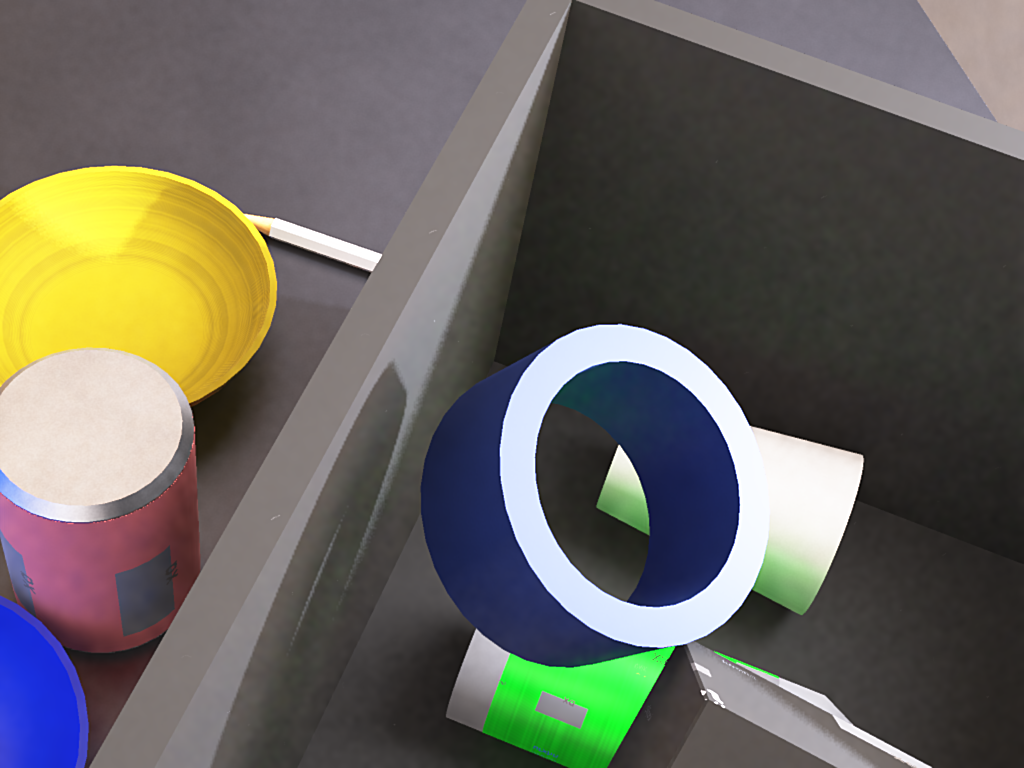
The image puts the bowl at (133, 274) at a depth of 28.8 inches.
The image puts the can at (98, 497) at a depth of 21.3 inches.
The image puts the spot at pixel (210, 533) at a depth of 26.1 inches.
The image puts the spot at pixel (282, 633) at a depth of 18.6 inches.
